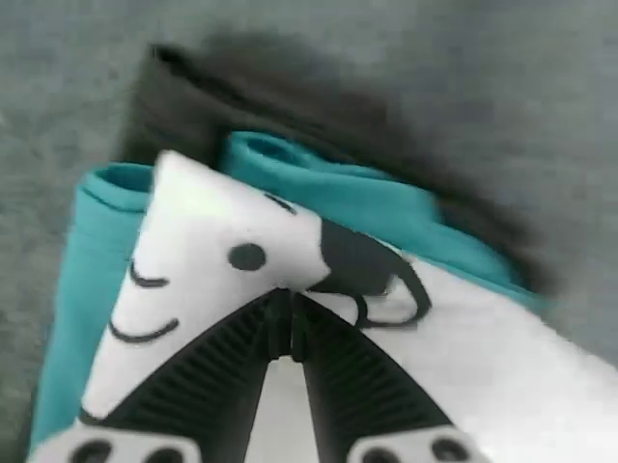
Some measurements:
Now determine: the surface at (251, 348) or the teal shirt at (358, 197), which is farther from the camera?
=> The teal shirt at (358, 197)
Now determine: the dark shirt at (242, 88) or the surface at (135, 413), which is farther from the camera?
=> The dark shirt at (242, 88)
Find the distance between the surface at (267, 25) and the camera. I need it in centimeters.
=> 15.0 cm
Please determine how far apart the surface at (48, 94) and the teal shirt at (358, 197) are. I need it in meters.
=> 0.104 m
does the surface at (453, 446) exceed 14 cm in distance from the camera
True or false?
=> False
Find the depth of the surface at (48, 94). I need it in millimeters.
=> 137 mm
